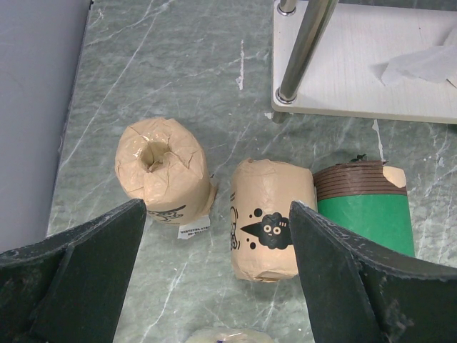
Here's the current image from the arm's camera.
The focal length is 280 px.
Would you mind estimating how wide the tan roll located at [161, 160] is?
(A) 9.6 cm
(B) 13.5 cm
A
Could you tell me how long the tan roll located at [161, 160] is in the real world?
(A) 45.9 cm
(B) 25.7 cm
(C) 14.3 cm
C
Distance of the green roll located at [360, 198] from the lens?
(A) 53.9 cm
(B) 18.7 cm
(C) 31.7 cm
C
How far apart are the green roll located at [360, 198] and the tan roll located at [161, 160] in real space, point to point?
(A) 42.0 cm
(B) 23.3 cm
B
